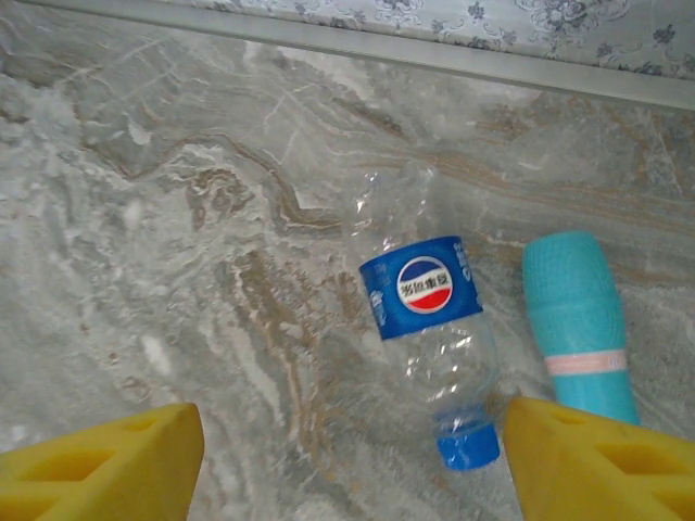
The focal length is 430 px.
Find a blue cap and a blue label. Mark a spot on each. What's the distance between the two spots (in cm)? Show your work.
Blue cap: at (471, 449), depth ≈ 20.4 cm
Blue label: at (418, 284), depth ≈ 20.4 cm
Offset across the image ≈ 8.4 cm
Depth offset = 20.4 - 20.4 = 0.0 cm
Distance = √(offset across the image² + depth offset²) = √(8.4² + 0.0²) = 8.4 cm
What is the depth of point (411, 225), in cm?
25.7
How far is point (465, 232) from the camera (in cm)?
26.6
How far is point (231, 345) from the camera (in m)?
0.277
